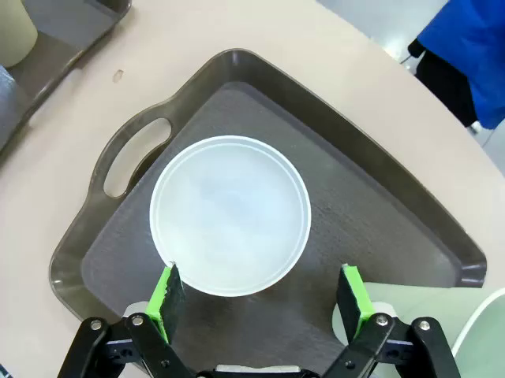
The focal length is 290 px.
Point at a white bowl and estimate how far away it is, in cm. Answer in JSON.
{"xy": [230, 227], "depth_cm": 23.0}
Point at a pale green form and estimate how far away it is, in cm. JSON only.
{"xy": [426, 303], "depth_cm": 13.9}
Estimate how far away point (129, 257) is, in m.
0.230
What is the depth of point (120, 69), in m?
0.261
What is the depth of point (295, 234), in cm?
21.0
